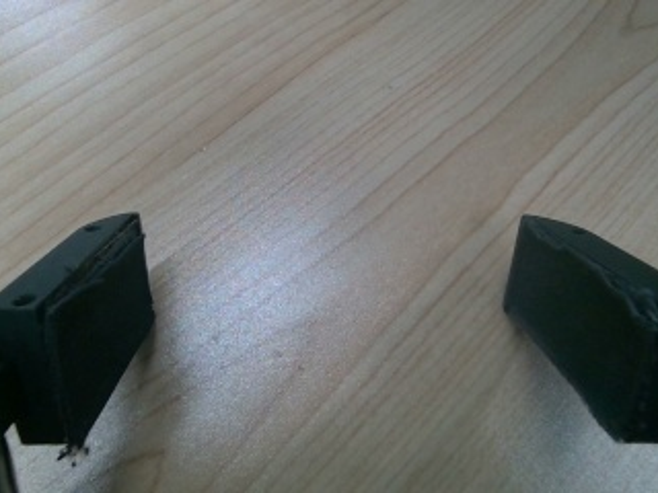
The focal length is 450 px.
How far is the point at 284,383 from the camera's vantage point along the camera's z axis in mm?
95

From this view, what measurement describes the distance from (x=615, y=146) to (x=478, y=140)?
39 mm

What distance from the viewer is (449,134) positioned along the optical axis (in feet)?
0.416

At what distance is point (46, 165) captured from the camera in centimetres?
11.2

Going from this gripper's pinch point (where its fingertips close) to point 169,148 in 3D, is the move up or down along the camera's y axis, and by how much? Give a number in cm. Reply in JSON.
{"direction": "up", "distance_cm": 2.8}

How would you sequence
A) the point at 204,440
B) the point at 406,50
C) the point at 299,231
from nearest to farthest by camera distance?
the point at 204,440 < the point at 299,231 < the point at 406,50

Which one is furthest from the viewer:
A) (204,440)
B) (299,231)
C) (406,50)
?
(406,50)

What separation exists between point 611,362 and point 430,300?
0.052 meters

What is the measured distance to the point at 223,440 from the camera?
0.293ft

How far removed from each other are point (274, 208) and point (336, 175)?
0.019m

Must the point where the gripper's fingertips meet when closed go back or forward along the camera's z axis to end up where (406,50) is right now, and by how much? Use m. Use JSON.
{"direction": "forward", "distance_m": 0.027}

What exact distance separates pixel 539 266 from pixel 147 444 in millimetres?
80

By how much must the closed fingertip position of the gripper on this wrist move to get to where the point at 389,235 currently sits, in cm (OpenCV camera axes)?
(1.2, -0.5, 0.0)

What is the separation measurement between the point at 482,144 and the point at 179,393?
0.100m

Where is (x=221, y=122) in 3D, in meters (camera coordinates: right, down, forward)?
(-0.030, -0.035, 0.123)

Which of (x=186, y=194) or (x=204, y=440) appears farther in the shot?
(x=186, y=194)

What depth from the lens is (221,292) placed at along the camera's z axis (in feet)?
0.336

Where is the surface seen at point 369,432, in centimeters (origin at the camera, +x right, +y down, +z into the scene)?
(0.8, 3.8, 9.3)

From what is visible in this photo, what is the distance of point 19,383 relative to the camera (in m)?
0.053

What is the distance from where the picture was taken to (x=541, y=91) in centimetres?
13.6

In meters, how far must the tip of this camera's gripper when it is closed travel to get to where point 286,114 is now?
0.044

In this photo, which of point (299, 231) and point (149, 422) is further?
point (299, 231)

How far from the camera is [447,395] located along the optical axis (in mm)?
97

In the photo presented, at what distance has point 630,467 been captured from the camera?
0.094 meters

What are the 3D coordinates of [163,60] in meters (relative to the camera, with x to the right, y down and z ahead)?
(-0.050, -0.056, 0.130)
